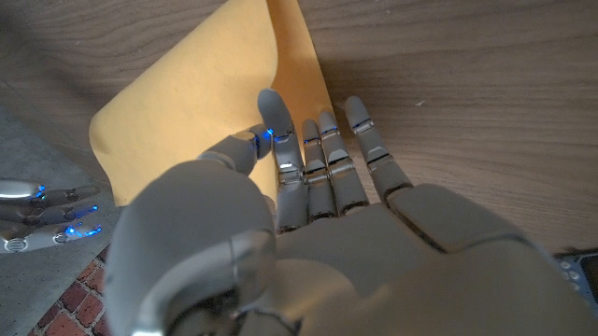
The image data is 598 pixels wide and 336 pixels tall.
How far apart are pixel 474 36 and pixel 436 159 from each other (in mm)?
90

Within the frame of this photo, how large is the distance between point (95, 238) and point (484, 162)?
3.715 ft

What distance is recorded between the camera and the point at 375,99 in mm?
166

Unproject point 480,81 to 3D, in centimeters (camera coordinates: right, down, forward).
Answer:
(11.8, -5.4, 13.2)

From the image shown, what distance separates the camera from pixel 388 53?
141 millimetres

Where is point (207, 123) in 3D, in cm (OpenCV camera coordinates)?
(-7.5, -4.0, 17.9)

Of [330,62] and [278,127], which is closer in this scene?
[278,127]

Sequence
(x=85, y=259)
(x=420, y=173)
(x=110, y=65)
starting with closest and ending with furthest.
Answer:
1. (x=420, y=173)
2. (x=110, y=65)
3. (x=85, y=259)

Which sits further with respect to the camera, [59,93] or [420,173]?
[59,93]

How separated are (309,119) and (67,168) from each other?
983 mm

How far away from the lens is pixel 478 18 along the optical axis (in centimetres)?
11.3

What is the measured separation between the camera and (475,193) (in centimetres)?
19.0

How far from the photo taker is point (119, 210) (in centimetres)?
86.1

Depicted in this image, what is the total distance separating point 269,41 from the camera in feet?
0.452

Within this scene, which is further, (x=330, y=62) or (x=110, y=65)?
(x=110, y=65)

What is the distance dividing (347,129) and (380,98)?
0.039 metres

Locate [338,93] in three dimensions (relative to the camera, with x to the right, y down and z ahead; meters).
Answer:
(0.037, -0.061, 0.173)

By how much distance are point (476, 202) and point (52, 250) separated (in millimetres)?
1137

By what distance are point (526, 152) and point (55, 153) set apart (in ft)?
3.662

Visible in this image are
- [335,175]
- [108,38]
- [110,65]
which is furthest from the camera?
[110,65]

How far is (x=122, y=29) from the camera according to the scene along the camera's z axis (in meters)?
0.219

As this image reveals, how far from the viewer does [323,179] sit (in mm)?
117

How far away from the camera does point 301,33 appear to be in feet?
0.495
